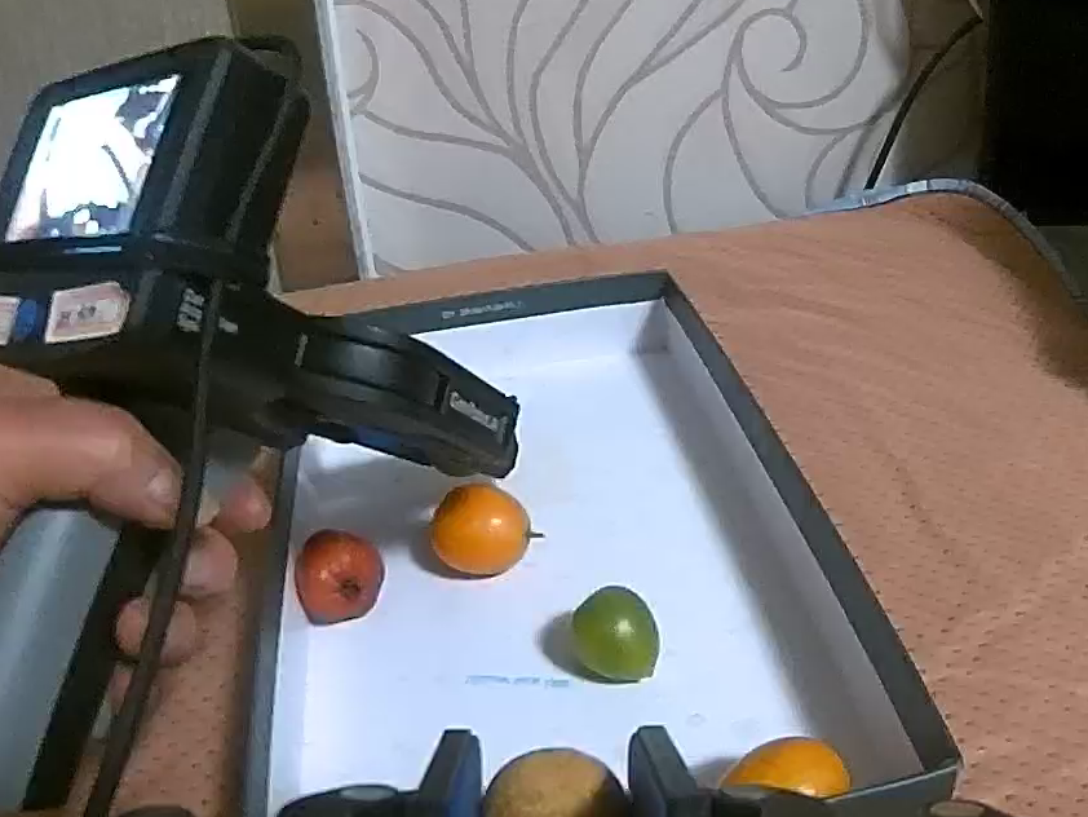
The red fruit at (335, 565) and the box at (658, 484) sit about 14 cm from each other.
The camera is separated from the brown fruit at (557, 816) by 13 cm.
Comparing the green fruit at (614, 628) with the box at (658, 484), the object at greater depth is the box.
